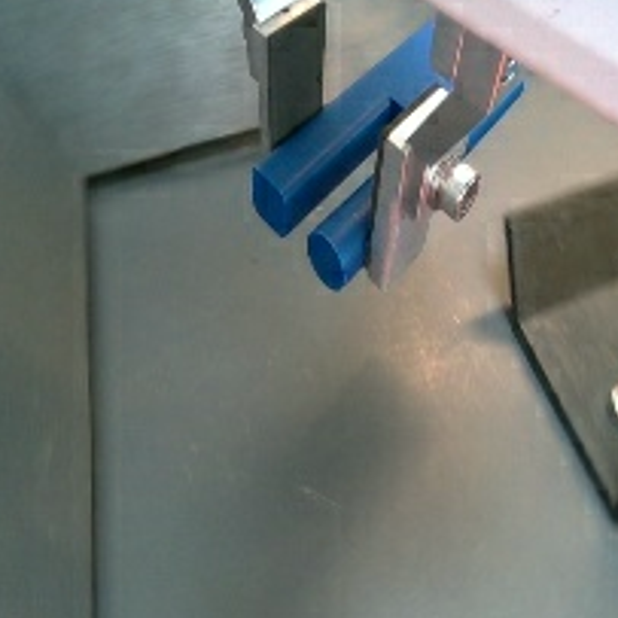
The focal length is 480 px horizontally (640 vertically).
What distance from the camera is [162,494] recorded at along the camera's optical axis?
0.205 metres

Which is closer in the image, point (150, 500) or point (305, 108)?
point (305, 108)

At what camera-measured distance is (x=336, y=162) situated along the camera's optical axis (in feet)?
0.509

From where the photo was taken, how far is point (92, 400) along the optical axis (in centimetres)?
22.6

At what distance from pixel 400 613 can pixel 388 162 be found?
0.439ft

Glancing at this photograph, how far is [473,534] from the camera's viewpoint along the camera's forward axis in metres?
0.196

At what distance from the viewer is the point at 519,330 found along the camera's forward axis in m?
0.238

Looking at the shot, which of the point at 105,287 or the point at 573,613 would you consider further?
the point at 105,287

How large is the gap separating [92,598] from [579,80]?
7.87 inches

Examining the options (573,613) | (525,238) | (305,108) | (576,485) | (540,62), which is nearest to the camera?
(540,62)

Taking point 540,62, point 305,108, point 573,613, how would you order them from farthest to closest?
point 573,613, point 305,108, point 540,62

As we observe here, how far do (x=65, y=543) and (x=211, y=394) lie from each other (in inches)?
2.94

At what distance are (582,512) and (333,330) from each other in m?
0.124

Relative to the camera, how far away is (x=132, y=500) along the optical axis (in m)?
0.204

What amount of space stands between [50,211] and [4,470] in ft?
0.373

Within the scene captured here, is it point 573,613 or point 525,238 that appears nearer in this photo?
point 573,613

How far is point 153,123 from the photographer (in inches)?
11.24

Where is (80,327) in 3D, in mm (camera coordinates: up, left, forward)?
(-7, 111, 231)

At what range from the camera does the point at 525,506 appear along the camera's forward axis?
7.91 inches

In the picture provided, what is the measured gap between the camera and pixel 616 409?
20.6 cm

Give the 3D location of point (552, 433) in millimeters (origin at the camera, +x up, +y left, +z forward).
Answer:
(-42, -110, 215)

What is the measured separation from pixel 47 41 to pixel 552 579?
1.066ft

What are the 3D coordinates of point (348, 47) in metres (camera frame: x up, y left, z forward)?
(0.127, -0.026, 0.304)
